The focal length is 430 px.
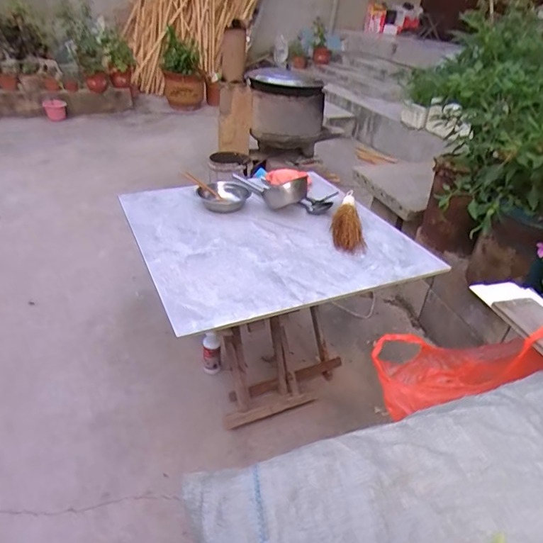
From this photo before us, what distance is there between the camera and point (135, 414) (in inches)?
51.61

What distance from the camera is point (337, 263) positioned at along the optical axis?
1.199m

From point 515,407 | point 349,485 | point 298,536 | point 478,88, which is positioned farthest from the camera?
point 478,88

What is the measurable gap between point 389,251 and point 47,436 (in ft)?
3.733

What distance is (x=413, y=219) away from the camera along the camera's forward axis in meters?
1.775

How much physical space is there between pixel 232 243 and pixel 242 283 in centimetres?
20.3

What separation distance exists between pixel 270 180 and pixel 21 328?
1.077m

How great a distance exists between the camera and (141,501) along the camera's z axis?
45.15 inches

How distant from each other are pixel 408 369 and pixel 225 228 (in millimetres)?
692

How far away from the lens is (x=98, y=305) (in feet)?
5.750

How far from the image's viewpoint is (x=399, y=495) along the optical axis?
0.438m

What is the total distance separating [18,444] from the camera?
1226mm

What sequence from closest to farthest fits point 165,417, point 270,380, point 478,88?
point 478,88
point 165,417
point 270,380

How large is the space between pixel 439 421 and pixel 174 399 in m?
1.012

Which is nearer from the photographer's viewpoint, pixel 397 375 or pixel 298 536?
pixel 298 536

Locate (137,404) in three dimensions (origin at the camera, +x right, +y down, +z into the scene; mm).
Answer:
(-417, 412, 1336)

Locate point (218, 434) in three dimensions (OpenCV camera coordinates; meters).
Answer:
(-0.157, 0.483, 1.278)

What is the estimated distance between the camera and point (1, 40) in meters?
2.293

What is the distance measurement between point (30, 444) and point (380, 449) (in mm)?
1141

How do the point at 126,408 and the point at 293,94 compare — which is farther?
the point at 293,94

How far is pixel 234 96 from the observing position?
2.490 metres

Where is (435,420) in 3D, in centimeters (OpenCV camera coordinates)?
(19.6, 17.8, 51.6)

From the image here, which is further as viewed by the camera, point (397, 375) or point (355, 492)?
point (397, 375)
